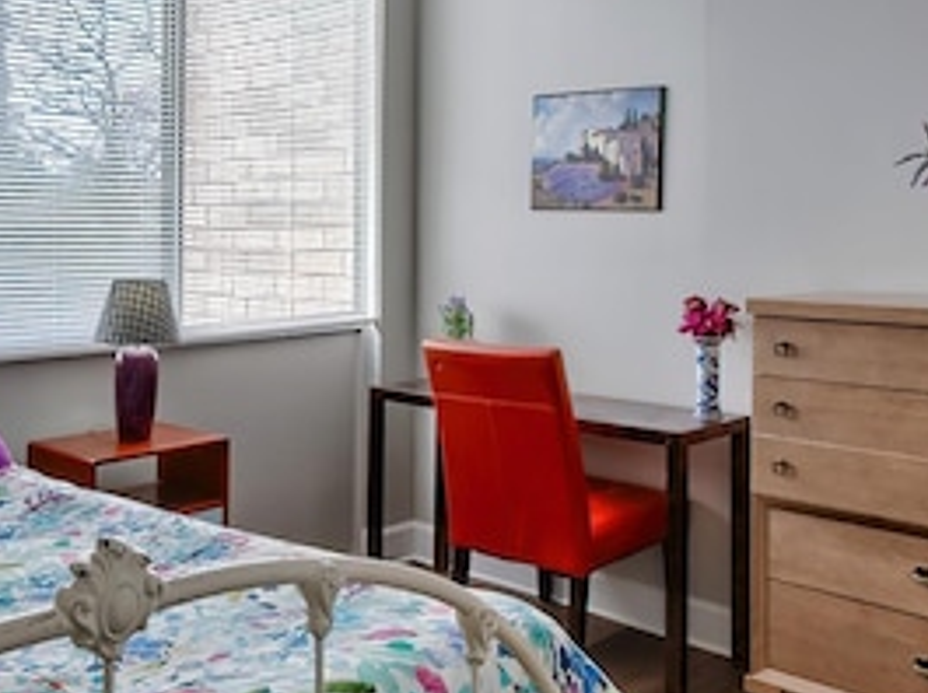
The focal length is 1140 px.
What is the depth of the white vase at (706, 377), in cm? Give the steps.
Opposite edges: (708, 337), (708, 416)
Real span: about 22.8 cm
Span in the image = 416 - 337 = 79 px
Depth = focal length * real span / span in the image = 1140 * 22.8 / 79 = 329.0 cm
